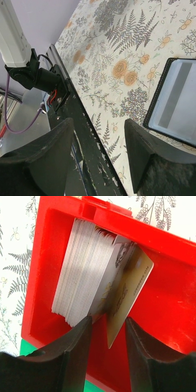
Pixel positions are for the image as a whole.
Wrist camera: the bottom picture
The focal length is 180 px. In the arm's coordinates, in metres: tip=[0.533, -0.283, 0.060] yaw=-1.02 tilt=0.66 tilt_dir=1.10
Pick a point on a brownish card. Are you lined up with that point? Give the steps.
Brownish card: at (129, 294)
Where the gripper would land, going straight down: (125, 300)
Offset right in the image: about 0.017 m
Offset up in the image: about 0.024 m
Image right, in the arm's axes = (cos(yaw), sin(yaw)) = (cos(-1.02), sin(-1.02)) = (0.523, -0.852)
Image up, in the arm's axes = (-sin(yaw), cos(yaw)) = (0.852, 0.523)
Move = offset right * image right + offset up * image up = 0.017 * (0.523, -0.852) + 0.024 * (0.852, 0.523) = (0.029, -0.002) m
New position = tip + move = (0.533, -0.283) + (0.029, -0.002) = (0.562, -0.285) m
Distance to move = sqrt(0.029^2 + (-0.002)^2) = 0.029 m
Lined up (within 0.02 m)? 0.029 >= 0.02, so no
